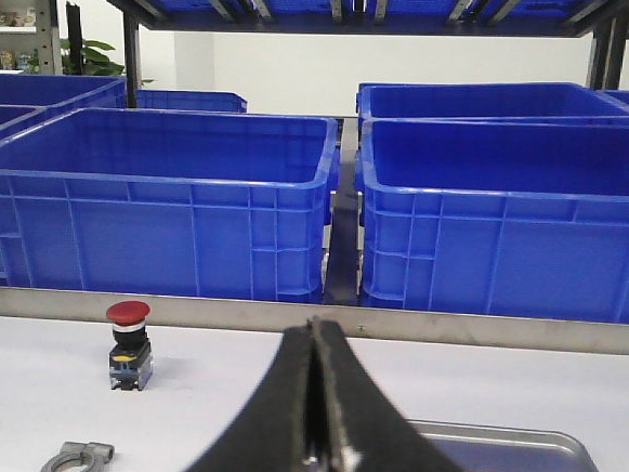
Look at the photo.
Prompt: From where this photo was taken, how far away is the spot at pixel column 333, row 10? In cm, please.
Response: Roughly 206 centimeters.

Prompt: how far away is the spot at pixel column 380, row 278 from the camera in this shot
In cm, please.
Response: Its depth is about 60 centimeters.

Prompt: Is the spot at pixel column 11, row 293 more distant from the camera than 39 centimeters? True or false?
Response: true

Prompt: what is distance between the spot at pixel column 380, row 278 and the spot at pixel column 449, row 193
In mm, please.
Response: About 124 millimeters apart.

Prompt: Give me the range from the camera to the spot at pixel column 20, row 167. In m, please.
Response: I'd say 0.70 meters.

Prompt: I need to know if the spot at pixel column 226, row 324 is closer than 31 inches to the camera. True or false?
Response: true

